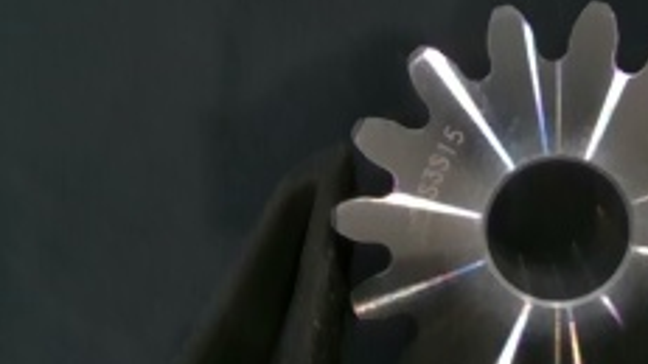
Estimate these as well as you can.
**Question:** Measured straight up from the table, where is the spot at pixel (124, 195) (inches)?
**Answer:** 0.0 inches.

